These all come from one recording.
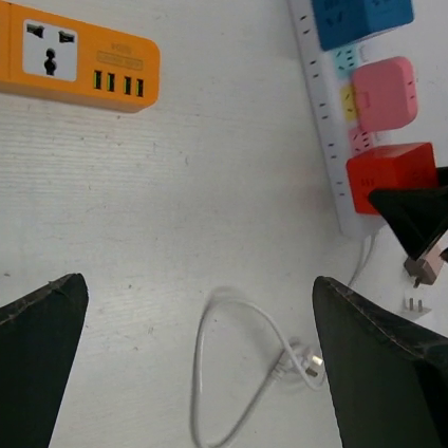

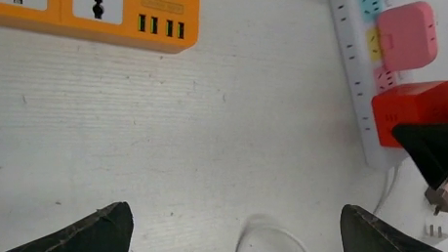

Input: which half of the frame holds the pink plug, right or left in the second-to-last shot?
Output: Right
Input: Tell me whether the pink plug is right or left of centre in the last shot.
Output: Right
